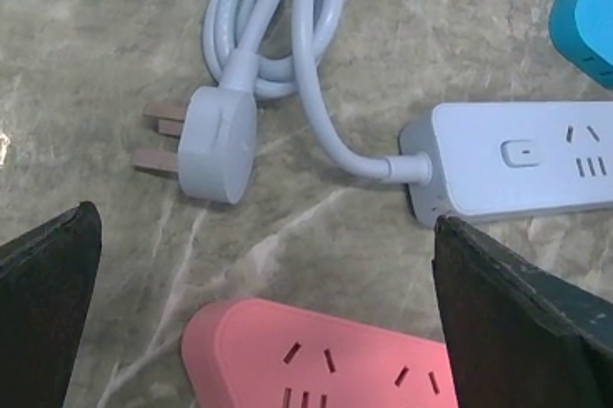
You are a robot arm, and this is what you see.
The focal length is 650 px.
The white power strip @ (510,160) — depth, in mm? 246
How far does the hand need to go straight ahead to be even with the blue plug, in mm? 165
Please say if the blue plug is on the left or right of the tool. right
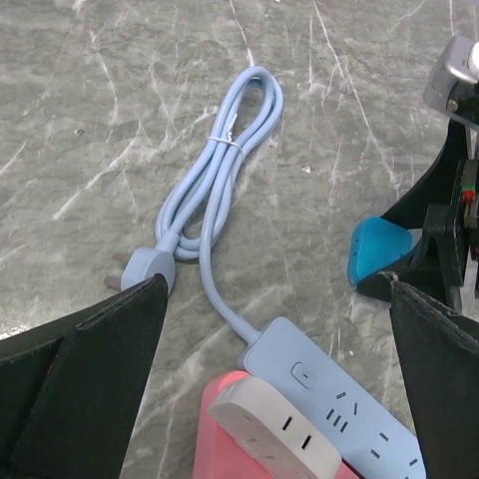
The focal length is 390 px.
The white adapter @ (275,434) — depth, in mm? 174
Please say if the pink triangular socket block @ (220,459) is on the left or right of the tool. left
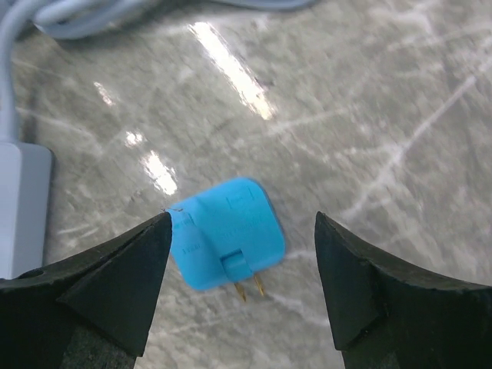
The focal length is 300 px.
The blue two-prong plug — depth, in mm? 174
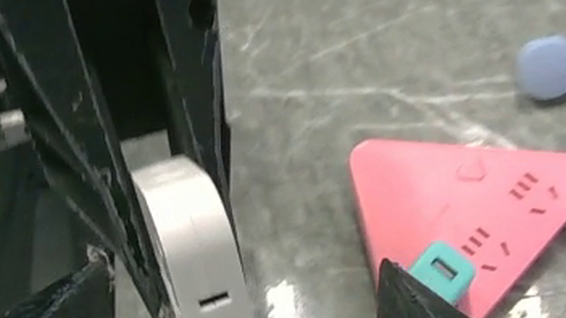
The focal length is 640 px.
The pink power strip — depth, in mm? 349
